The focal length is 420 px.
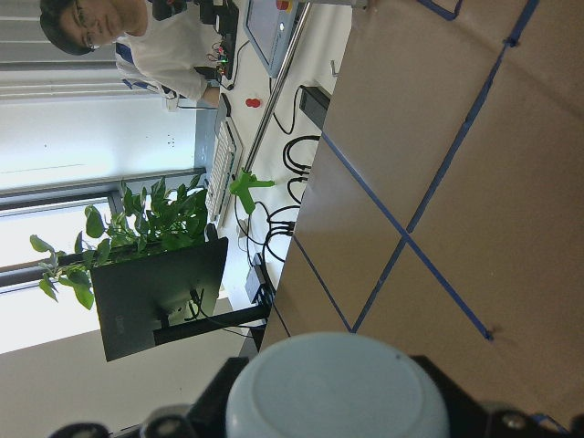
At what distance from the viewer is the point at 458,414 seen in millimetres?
113

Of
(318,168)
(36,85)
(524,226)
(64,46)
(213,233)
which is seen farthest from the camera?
(36,85)

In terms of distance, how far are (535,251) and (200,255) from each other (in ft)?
2.57

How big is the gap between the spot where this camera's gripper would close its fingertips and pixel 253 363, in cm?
4.2

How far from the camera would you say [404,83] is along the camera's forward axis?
1.671ft

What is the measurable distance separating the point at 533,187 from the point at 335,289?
0.42m

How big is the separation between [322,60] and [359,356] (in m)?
0.73

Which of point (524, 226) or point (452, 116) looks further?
point (452, 116)

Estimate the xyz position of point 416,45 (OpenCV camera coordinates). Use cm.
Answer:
(13.7, -19.6, 48.3)

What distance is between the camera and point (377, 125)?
0.57m

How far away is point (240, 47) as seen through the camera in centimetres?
111.5

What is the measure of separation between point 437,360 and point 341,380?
1.556 ft

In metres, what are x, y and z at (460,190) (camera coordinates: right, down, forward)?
(0.179, -0.029, 0.463)

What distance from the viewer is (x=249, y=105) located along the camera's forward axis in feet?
3.52

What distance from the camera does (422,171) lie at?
508 mm

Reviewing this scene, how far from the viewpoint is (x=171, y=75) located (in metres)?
1.56

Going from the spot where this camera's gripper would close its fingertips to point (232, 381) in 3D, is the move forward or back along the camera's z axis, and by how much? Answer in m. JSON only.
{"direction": "back", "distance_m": 0.027}

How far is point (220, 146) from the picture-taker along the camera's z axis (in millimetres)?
1325

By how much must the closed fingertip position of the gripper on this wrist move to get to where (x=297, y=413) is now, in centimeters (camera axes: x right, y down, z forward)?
(-1.1, -0.9, -5.0)

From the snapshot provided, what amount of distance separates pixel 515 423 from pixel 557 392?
37.2 cm

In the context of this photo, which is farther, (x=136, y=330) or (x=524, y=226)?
(x=136, y=330)

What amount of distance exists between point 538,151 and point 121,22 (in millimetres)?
1369

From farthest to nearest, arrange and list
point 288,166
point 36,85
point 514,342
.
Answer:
point 36,85 > point 288,166 > point 514,342

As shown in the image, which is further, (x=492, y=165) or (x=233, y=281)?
(x=233, y=281)

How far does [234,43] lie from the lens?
1144 mm

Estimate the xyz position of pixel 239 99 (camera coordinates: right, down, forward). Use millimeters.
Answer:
(-160, -326, 1172)

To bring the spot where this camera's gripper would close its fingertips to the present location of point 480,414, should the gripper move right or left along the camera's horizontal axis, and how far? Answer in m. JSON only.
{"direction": "right", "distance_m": 0.037}
